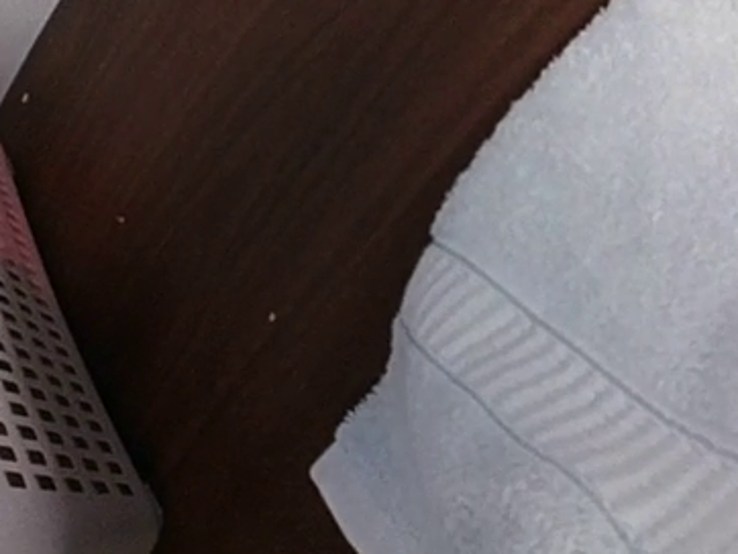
camera to point column 502, row 172 distance pls
Tell me briefly.
Answer: Somewhere near 19.5 cm.
Looking at this photo, what's the depth of point column 292, row 220? Tell me briefly.
Answer: Maybe 24.4 cm.
At what distance from the camera does point column 31, row 21 appear? Tell me briefly.
Answer: Point column 31, row 21 sits about 38.9 cm away.
Estimate how far from the lens point column 671, row 212 is. Tell me briefly.
Answer: About 16.8 cm from the camera.
Find the distance between point column 174, row 269 and the camera. Tell me briefly.
Answer: That's 27.9 cm.
In the actual world, point column 306, row 15 is how far from point column 502, row 172? Tell me briefly.
Answer: The distance is about 11.4 cm.
